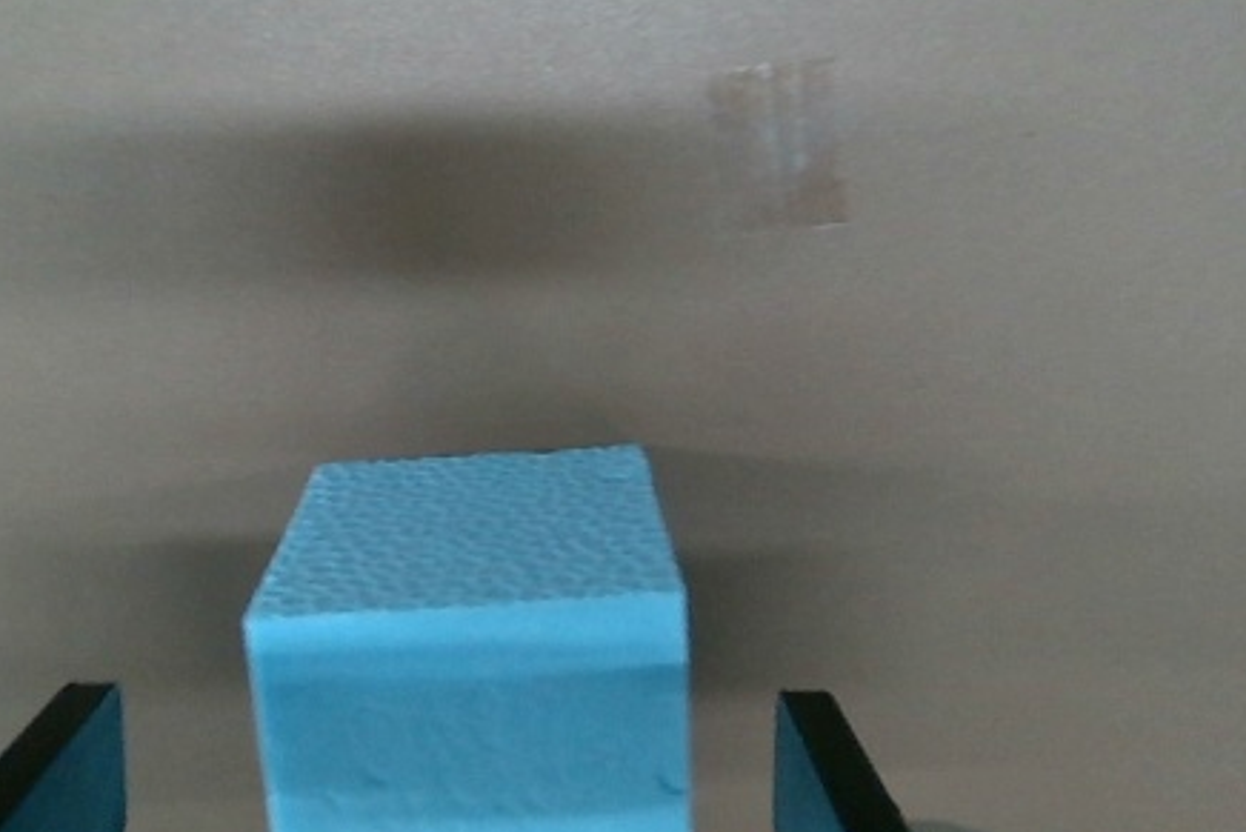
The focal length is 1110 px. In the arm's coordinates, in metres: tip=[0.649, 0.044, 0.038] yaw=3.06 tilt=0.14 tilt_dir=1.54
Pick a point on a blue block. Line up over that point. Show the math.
Blue block: at (472, 724)
Where the gripper would land: (453, 711)
Gap right in the image: about 0.004 m
Gap up in the image: about 0.009 m
Image right, in the arm's axes = (cos(yaw), sin(yaw)) = (cos(3.06), sin(3.06)) = (-0.997, 0.082)
Image up, in the arm's axes = (-sin(yaw), cos(yaw)) = (-0.082, -0.997)
Move = gap right * image right + gap up * image up = 0.004 * (-0.997, 0.082) + 0.009 * (-0.082, -0.997) = (-0.005, -0.009) m
Target = tip + move = (0.649, 0.044) + (-0.005, -0.009) = (0.644, 0.035) m
Distance to move = sqrt((-0.005)^2 + (-0.009)^2) = 0.010 m
Already lined up (within 0.02 m)? 0.010 < 0.02, so yes
